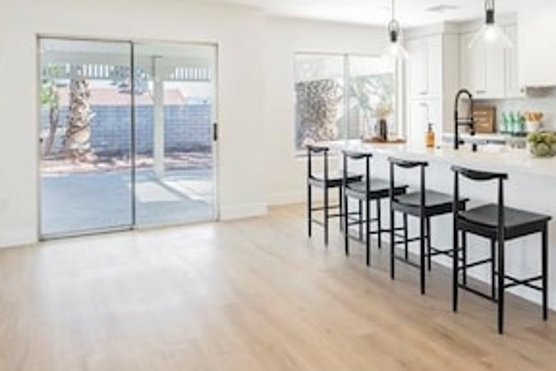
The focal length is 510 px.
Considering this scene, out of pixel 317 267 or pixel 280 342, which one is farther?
pixel 317 267

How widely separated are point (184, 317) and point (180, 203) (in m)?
3.01

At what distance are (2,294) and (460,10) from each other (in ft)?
18.1

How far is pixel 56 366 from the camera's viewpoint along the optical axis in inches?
116

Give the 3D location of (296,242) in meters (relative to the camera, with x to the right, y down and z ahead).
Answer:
(0.19, 0.52, 5.15)

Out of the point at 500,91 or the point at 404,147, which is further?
the point at 500,91

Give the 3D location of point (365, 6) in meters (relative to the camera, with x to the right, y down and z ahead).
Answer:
(1.06, -2.16, 5.78)

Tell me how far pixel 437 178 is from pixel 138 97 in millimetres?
3339

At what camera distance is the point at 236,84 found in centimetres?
604

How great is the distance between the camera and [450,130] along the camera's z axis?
7110 mm

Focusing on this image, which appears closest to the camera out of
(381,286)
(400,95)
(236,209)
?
(381,286)

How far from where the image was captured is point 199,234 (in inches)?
218

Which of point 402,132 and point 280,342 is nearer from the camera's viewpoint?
point 280,342

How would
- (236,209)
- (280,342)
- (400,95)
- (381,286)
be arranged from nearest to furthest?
(280,342)
(381,286)
(236,209)
(400,95)

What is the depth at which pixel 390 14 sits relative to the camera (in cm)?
620

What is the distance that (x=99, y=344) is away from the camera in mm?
3170

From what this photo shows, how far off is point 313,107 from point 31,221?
3.79 meters

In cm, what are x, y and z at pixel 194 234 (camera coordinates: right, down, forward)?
(-87, 47, 555)

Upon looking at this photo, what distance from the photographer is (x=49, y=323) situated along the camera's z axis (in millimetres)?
3480

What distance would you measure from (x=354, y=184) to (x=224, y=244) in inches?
54.9

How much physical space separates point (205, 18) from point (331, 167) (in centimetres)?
281

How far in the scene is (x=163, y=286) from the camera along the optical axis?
13.4 ft

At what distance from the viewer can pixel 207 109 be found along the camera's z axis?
6.04 metres
